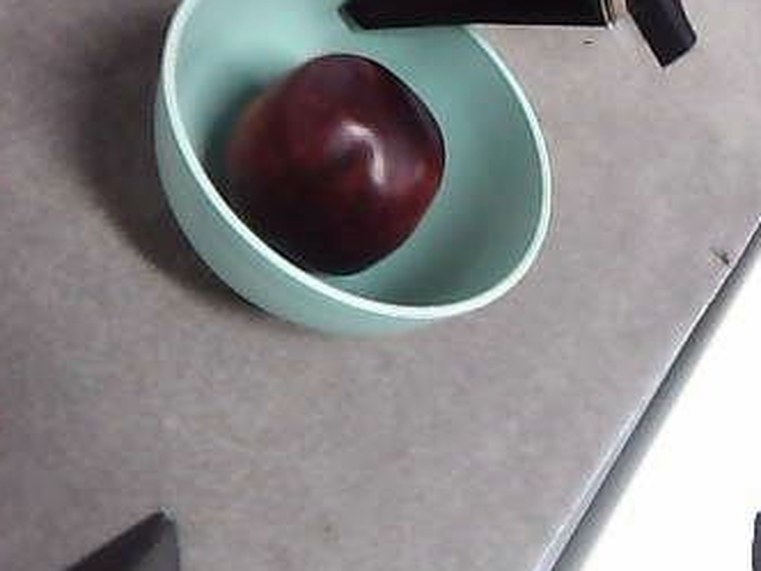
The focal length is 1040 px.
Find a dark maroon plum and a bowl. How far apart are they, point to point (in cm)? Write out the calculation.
Dark maroon plum: pixel (338, 154), depth ≈ 28.8 cm
Bowl: pixel (260, 12), depth ≈ 32.0 cm
Gap in the image plane ≈ 5.5 cm
Depth gap = 32.0 - 28.8 = 3.2 cm
Distance = √(gap in the image plane² + depth gap²) = √(5.5² + 3.2²) = 6.4 cm
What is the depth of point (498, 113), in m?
0.334
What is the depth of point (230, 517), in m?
0.292
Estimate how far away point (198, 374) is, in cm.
30.3
